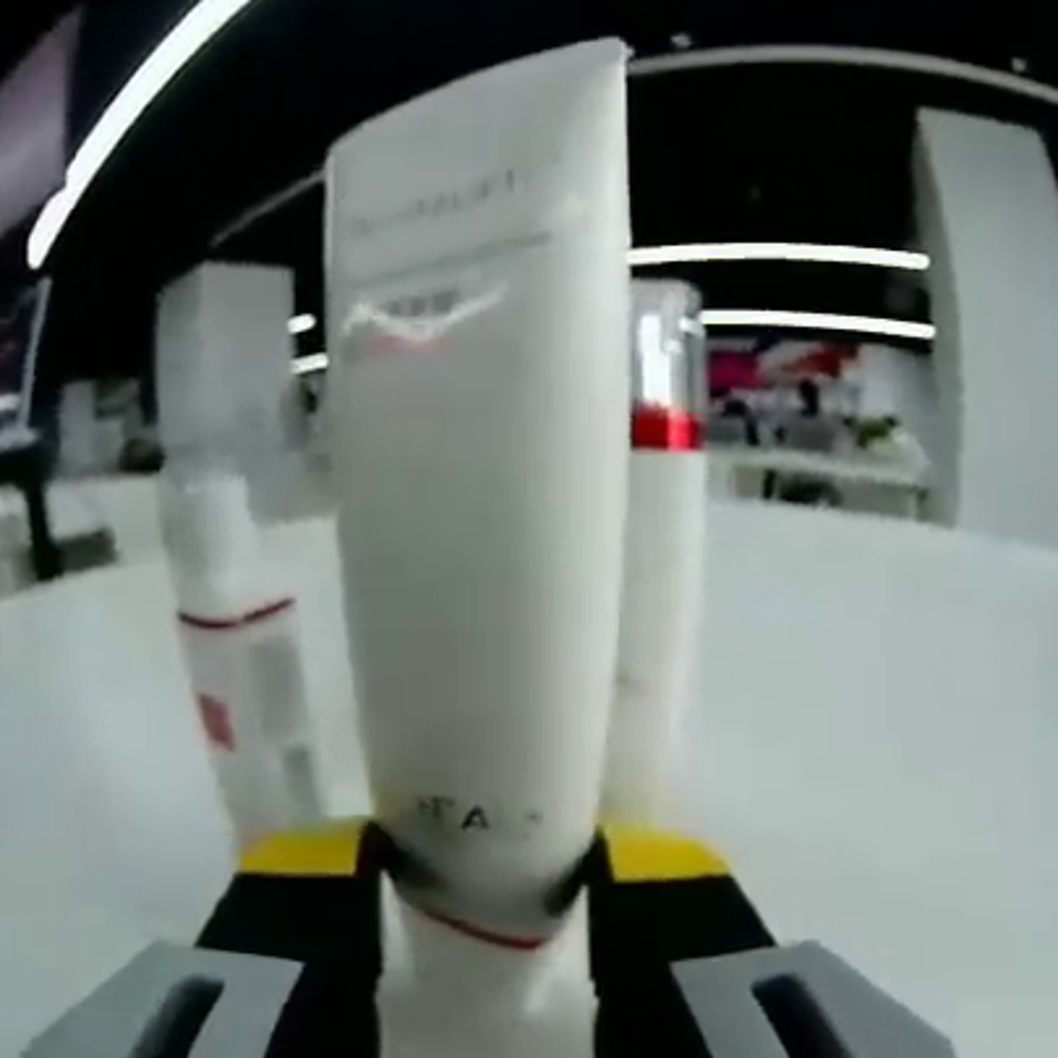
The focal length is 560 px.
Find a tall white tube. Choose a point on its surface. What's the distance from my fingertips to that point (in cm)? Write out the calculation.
Where the fingertips would meet: at (534, 809), depth ≈ 12.8 cm
Tall white tube: at (479, 199), depth ≈ 6.2 cm
Ahead = object depth - fingertip depth = 6.2 - 12.8 = -6.6 cm
Right of the fingertips ≈ -1.3 cm
Down from the fingertips ≈ -10.7 cm
Straight-line distance = √(ahead² + right² + down²) = √((-6.6)² + (-1.3)² + (-10.7)²) = 12.6 cm
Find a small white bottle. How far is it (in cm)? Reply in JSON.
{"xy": [236, 604], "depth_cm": 13.2}
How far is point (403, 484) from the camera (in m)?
0.076
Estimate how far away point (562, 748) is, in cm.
8.3
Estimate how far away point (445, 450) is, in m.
0.072
